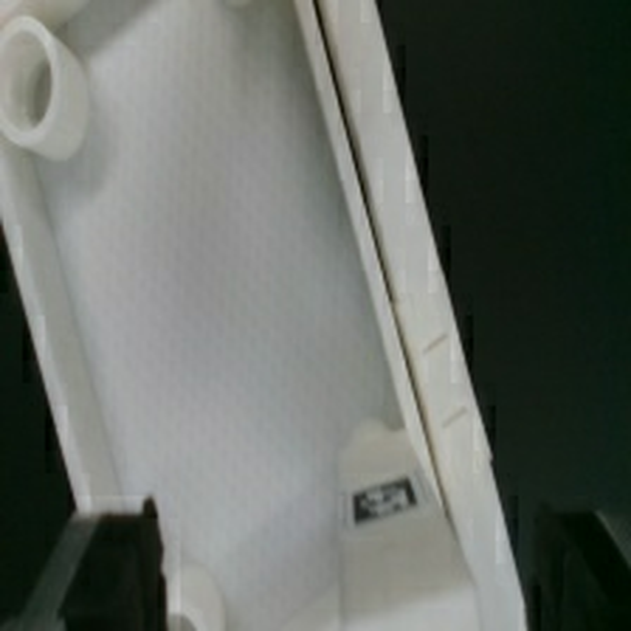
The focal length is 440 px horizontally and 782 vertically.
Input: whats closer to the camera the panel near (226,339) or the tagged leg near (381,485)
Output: It looks like the tagged leg is nearer.
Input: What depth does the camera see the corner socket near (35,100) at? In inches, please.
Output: It's 8.8 inches away.
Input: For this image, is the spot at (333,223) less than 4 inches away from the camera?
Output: No.
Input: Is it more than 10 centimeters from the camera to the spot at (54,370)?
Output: Yes.
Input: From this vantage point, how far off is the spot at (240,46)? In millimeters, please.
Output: The spot at (240,46) sits about 221 millimeters away.
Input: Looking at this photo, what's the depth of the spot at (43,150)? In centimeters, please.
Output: The spot at (43,150) sits about 20.9 centimeters away.
